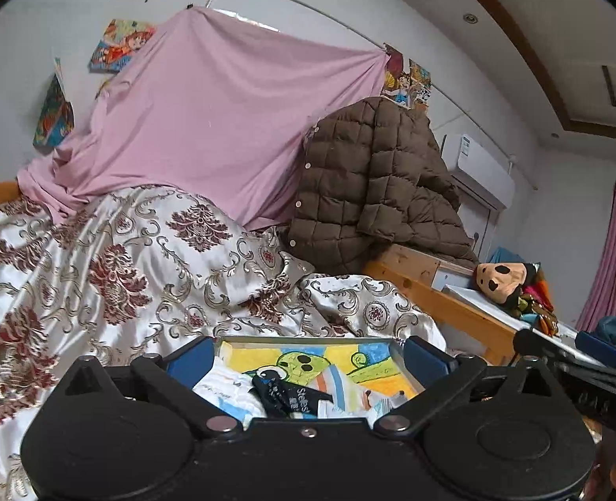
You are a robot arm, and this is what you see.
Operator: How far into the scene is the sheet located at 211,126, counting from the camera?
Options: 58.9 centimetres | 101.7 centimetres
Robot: 101.7 centimetres
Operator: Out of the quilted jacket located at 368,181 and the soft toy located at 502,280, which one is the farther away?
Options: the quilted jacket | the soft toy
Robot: the quilted jacket
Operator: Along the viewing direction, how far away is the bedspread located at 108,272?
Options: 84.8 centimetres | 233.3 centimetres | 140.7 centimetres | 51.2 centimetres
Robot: 51.2 centimetres
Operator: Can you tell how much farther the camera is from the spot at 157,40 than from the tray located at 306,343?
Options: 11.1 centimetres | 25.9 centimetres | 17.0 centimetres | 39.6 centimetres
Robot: 25.9 centimetres
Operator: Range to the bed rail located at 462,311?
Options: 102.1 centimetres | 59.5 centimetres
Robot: 59.5 centimetres
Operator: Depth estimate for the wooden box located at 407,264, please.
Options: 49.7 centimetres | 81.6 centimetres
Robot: 81.6 centimetres
